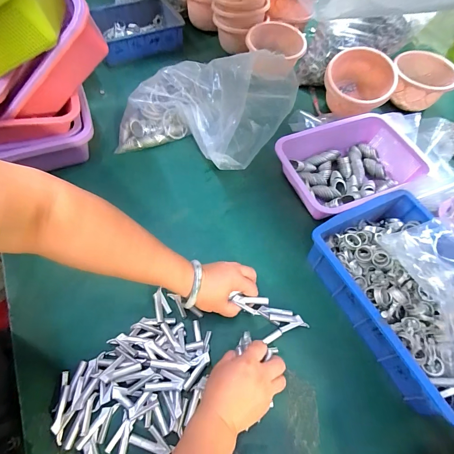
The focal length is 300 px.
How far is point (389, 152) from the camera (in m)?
0.574
